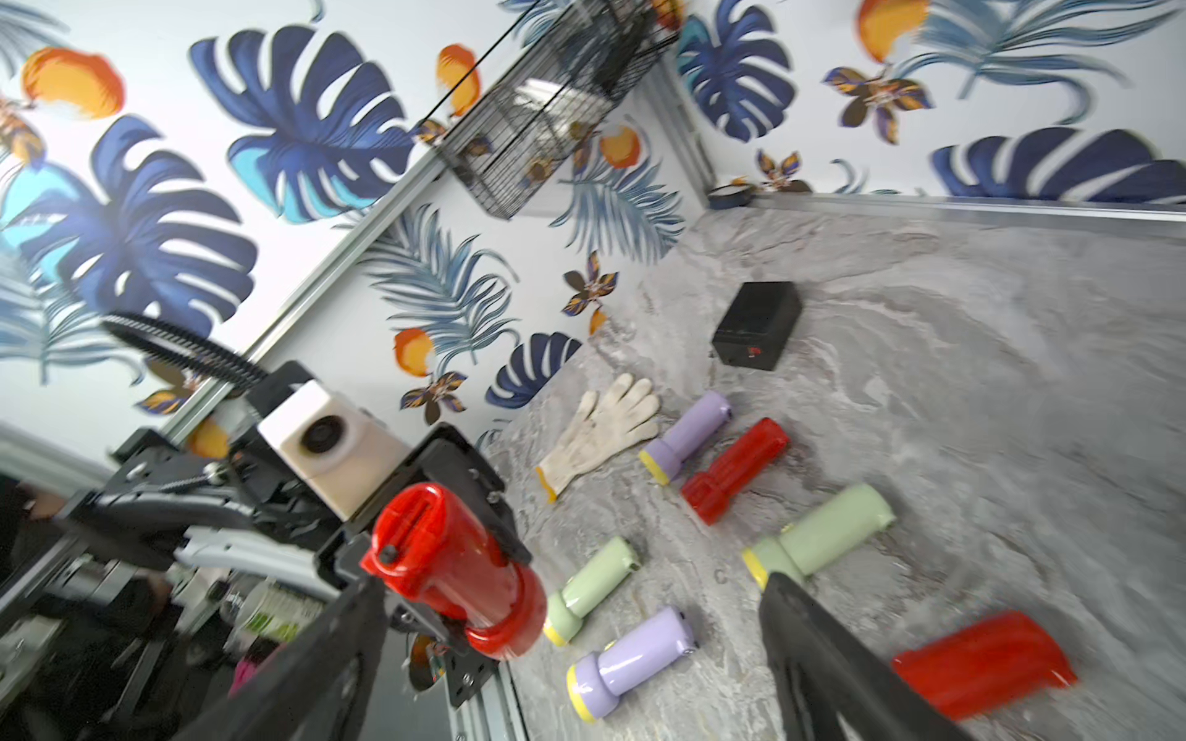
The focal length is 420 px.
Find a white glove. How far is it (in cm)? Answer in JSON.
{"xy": [599, 433], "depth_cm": 62.3}
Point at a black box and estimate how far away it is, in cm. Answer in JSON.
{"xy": [763, 312], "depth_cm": 50.8}
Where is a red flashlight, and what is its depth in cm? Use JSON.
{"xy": [434, 554], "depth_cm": 14.9}
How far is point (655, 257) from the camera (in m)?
0.885
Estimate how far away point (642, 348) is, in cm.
69.5
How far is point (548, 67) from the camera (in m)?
0.661
